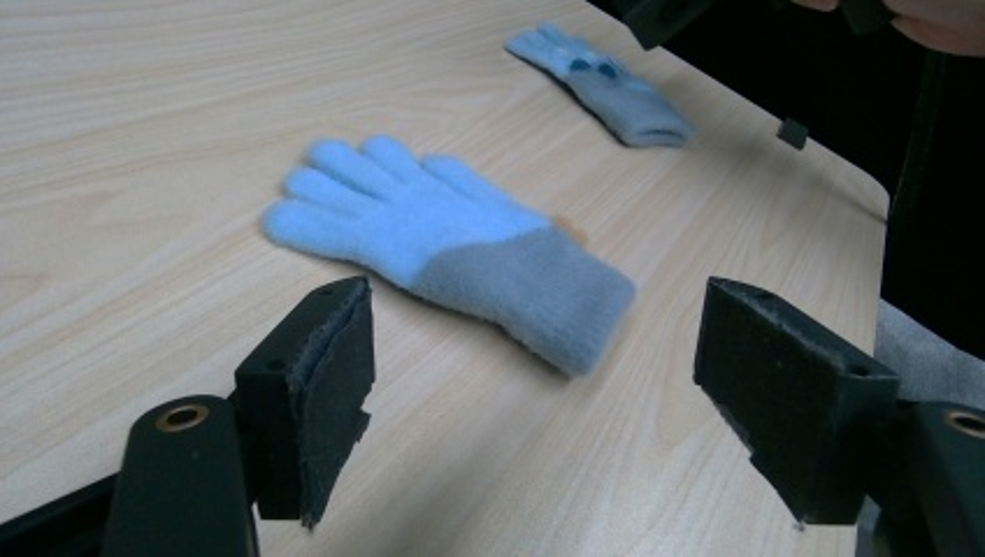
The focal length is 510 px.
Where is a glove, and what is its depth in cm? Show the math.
Pixel: (405, 214)
Endpoints: (296, 169), (620, 314)
Size in pixels = √((620 - 296)² + (314 - 169)²) = 355 px
Physical size ≈ 13.1 cm
Distance from the camera = focal length × physical size / size in pixels = 510 × 13.1 / 355 = 18.8 cm
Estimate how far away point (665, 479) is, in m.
0.16
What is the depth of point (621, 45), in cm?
40.3
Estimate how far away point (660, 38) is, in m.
0.28
